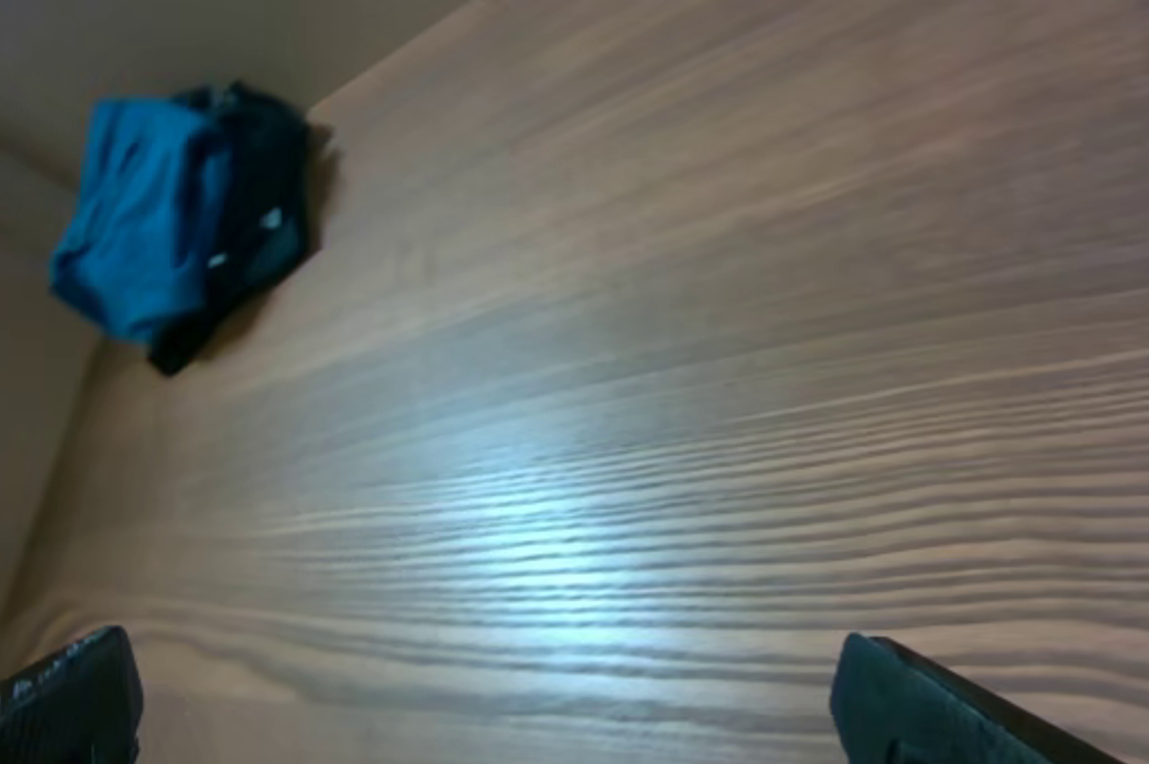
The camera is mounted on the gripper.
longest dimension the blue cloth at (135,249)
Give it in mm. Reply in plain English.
End to end, the blue cloth at (135,249) spans about 248 mm.

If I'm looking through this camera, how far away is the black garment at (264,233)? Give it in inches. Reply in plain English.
The black garment at (264,233) has a depth from the camera of 28.7 in.

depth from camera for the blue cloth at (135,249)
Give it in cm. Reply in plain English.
Along the camera's viewing axis, the blue cloth at (135,249) is 72.0 cm out.

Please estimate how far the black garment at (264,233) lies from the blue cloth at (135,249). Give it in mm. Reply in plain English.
From the black garment at (264,233) to the blue cloth at (135,249) it is 129 mm.

